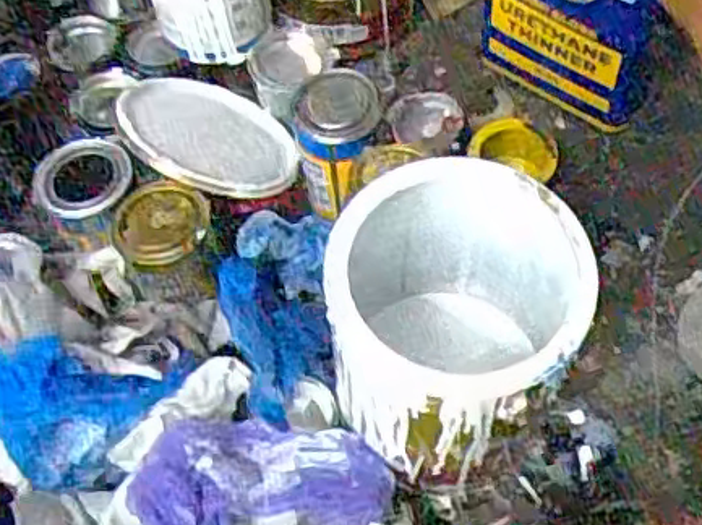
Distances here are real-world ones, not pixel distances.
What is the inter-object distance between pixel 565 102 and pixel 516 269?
244 millimetres

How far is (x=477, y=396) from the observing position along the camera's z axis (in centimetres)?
51.5

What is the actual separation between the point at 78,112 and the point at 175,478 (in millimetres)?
345

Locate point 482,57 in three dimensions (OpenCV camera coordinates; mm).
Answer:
(128, -200, 867)

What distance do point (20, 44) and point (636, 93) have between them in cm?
56.1

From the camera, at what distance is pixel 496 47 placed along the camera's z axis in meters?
0.839

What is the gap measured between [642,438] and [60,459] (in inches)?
16.93

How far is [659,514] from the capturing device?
26.25 inches

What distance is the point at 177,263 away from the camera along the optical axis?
65.8 cm

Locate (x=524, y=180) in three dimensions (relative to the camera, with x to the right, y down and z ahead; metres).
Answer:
(0.113, -0.053, 0.583)

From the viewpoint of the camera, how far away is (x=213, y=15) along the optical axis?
75.8cm

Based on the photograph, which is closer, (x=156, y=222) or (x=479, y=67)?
(x=156, y=222)

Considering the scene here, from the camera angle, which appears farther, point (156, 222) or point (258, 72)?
point (258, 72)

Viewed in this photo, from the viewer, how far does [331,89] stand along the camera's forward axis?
0.702 m

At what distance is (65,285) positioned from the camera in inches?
25.99

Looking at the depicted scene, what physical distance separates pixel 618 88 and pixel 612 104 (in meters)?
0.023

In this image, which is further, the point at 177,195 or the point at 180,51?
the point at 180,51

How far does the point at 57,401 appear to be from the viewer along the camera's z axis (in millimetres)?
601

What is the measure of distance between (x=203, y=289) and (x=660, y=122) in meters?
0.427

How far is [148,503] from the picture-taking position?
620 mm

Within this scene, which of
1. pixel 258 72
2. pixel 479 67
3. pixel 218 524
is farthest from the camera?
pixel 479 67

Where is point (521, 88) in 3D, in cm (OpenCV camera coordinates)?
(16.4, -16.8, 85.7)

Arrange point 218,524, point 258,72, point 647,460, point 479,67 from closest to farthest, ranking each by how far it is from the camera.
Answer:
point 218,524, point 647,460, point 258,72, point 479,67
